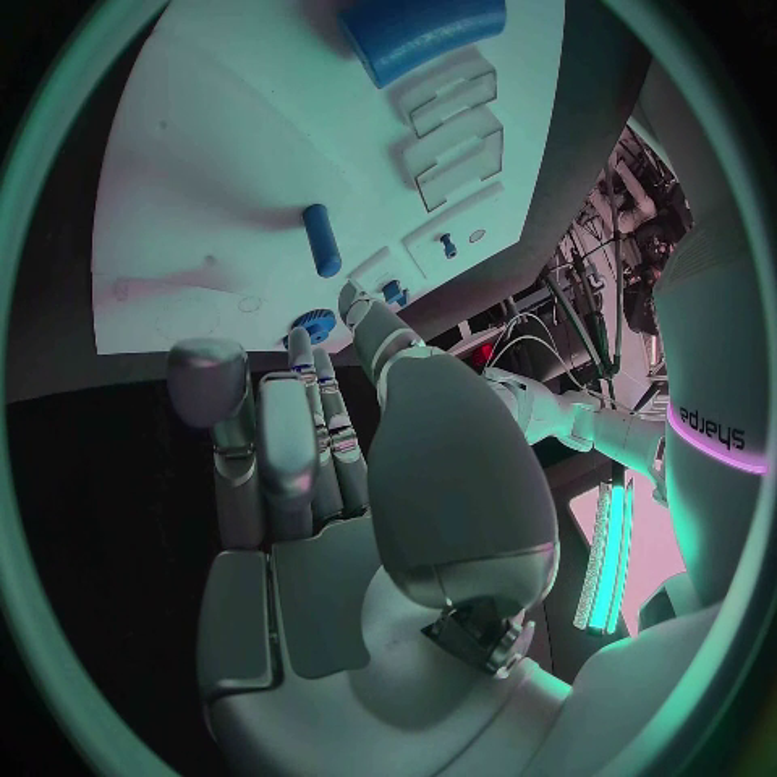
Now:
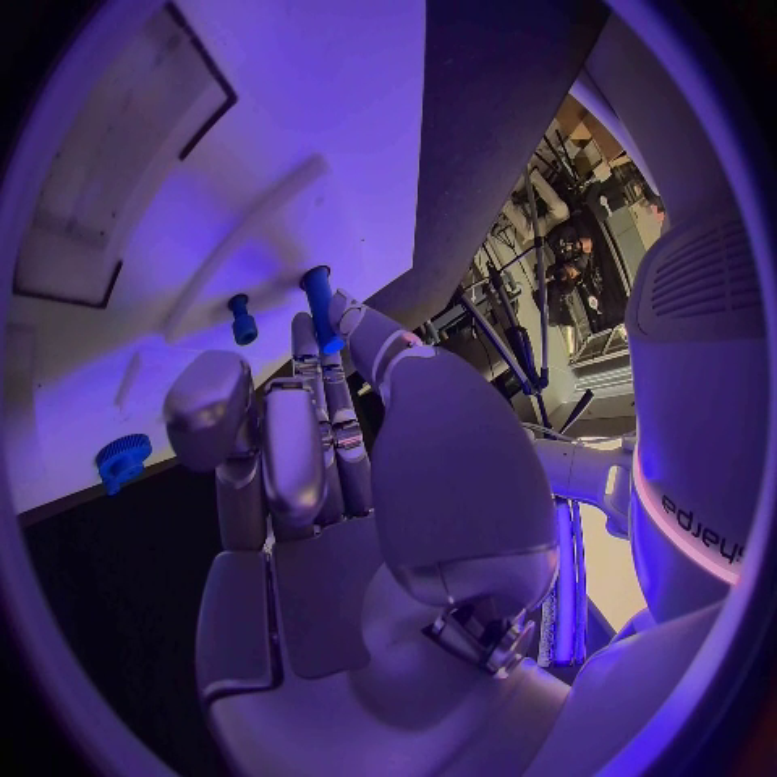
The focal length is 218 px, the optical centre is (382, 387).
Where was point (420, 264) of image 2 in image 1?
[523, 240]
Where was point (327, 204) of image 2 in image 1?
[492, 201]
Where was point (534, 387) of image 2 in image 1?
[606, 372]
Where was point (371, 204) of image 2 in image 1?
[508, 203]
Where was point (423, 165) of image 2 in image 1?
[534, 185]
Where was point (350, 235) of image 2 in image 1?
[495, 217]
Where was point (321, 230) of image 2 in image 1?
[486, 212]
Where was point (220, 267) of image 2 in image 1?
[446, 217]
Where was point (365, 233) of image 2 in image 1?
[501, 217]
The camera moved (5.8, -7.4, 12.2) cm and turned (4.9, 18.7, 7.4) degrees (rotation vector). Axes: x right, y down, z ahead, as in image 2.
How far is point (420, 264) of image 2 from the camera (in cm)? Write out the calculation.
Match in image 1: (523, 240)
Lens distortion: too large to triangulate
Estimated depth ≈ 25.2 cm
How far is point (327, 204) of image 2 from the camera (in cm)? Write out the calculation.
Match in image 1: (492, 201)
Lens distortion: too large to triangulate
Estimated depth ≈ 9.5 cm
